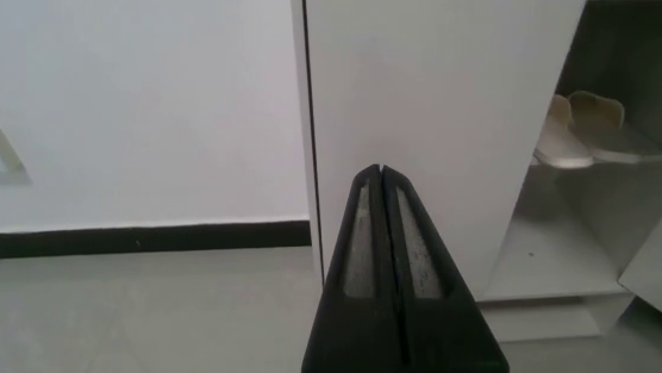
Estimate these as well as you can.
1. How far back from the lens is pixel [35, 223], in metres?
0.765 m
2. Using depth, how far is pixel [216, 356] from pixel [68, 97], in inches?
18.5 in
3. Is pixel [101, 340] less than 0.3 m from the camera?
no
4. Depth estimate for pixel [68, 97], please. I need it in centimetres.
61.8 cm
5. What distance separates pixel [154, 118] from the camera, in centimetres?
64.1 cm
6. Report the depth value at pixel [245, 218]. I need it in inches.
30.3 in
